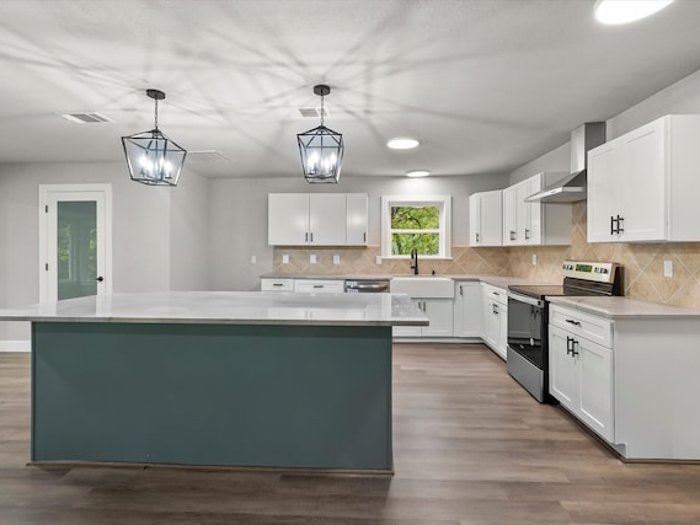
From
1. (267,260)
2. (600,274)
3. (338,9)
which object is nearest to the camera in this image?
(338,9)

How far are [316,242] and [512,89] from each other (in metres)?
3.54

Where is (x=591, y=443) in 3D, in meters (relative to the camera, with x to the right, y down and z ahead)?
(1.57, 1.18, 2.73)

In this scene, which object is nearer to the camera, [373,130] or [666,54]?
[666,54]

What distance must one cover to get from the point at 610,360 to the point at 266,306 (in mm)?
2097

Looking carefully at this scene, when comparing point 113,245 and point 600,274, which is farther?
point 113,245

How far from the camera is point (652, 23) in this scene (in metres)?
2.03

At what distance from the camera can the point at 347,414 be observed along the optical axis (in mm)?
2407

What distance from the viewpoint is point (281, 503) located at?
2120 millimetres

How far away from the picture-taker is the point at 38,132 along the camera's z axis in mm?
3959

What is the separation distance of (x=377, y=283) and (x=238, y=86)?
321 cm

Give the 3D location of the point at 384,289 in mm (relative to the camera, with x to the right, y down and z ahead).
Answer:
(452, 355, 5541)

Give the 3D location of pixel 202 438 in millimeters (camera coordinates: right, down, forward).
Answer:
(-854, 1020, 2485)

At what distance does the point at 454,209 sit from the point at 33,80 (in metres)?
4.87

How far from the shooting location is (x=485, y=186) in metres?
6.03

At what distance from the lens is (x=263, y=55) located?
240 centimetres

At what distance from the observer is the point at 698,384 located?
7.95 ft

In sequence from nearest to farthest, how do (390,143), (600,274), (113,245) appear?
(600,274) → (390,143) → (113,245)

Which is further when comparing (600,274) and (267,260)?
(267,260)

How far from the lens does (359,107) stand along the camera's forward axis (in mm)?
3212

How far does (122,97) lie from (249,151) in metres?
1.68

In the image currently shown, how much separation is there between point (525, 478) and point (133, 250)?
488cm

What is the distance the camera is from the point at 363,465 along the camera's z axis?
7.85ft
